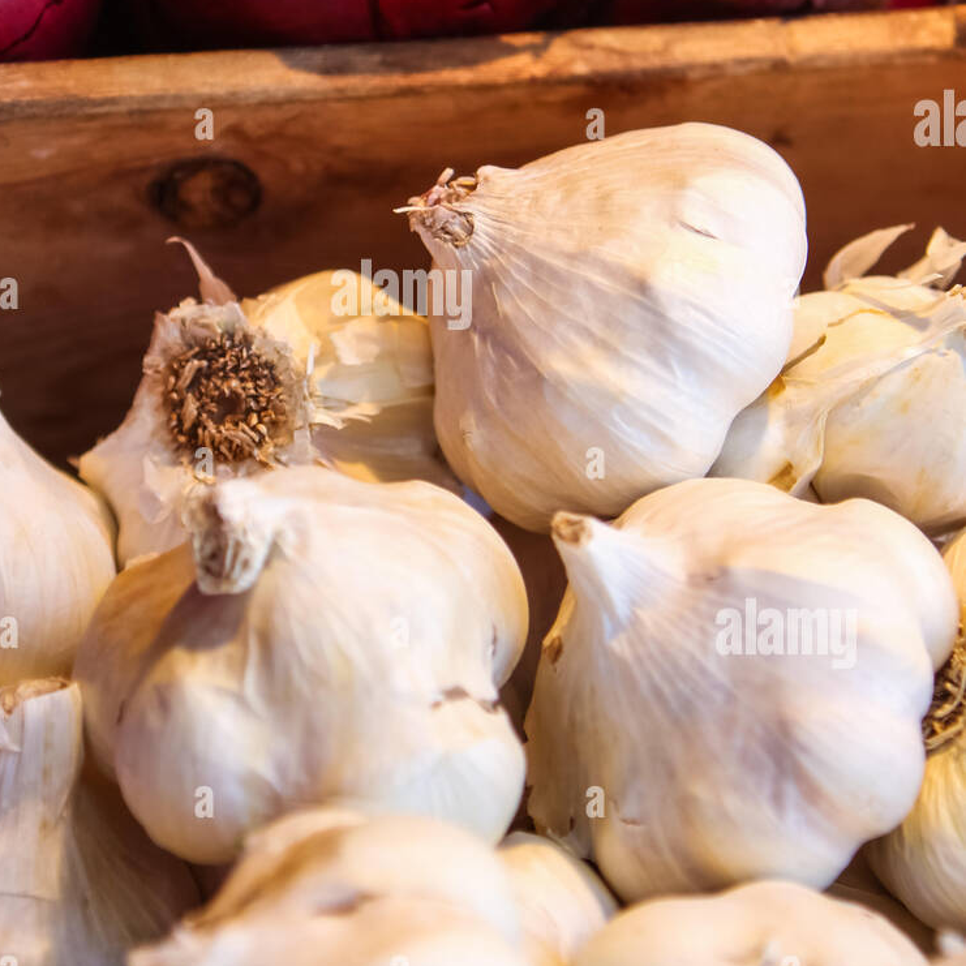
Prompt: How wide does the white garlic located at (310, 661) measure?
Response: 58 millimetres

